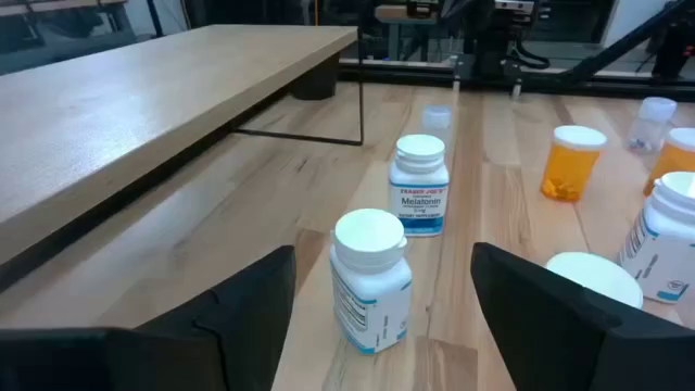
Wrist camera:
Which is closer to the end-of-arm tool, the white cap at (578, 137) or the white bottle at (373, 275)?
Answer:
The white bottle
